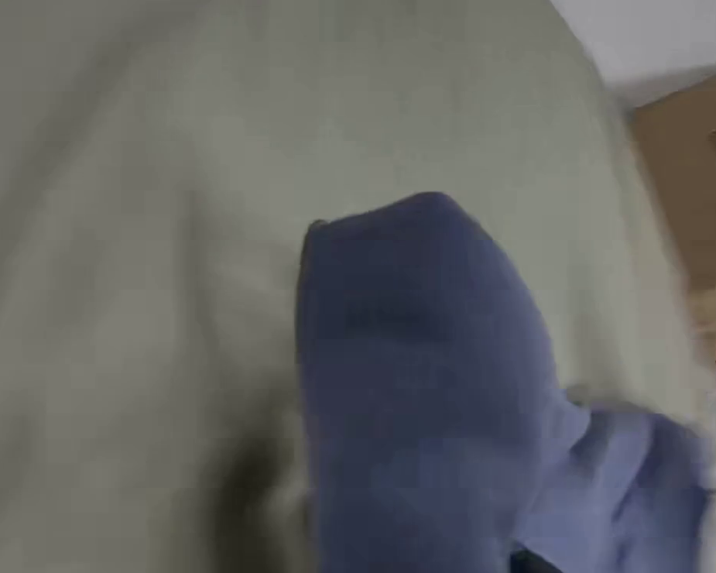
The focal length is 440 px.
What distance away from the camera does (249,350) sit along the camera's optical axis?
11.6cm

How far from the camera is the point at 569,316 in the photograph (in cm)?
25.7

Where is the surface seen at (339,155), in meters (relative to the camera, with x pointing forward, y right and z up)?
(0.161, -0.008, 0.049)

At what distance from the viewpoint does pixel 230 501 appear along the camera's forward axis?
3.85 inches

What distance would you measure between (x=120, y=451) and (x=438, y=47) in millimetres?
257

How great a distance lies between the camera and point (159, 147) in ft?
0.37

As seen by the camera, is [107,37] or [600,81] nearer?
[107,37]

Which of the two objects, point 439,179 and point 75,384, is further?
point 439,179

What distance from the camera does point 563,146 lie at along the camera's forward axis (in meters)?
0.35

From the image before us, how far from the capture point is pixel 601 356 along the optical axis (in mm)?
279

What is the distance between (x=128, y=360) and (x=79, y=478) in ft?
0.10

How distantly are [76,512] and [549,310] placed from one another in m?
0.24

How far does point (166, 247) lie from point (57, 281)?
0.03 metres

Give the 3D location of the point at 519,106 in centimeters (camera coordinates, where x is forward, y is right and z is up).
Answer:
(30.5, 11.7, 14.1)

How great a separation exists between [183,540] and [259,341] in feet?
0.18

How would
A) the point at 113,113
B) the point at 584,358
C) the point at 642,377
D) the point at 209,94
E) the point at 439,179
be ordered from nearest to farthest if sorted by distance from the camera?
1. the point at 113,113
2. the point at 209,94
3. the point at 439,179
4. the point at 584,358
5. the point at 642,377

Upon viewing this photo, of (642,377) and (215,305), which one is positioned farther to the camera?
(642,377)

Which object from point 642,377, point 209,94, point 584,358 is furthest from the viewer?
point 642,377

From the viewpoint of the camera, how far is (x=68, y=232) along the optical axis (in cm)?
9.2

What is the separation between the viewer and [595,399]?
0.820ft

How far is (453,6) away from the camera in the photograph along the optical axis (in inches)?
11.08

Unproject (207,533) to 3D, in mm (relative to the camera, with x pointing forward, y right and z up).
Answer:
(91, -39, -57)

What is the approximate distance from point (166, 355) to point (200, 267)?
2.5 centimetres
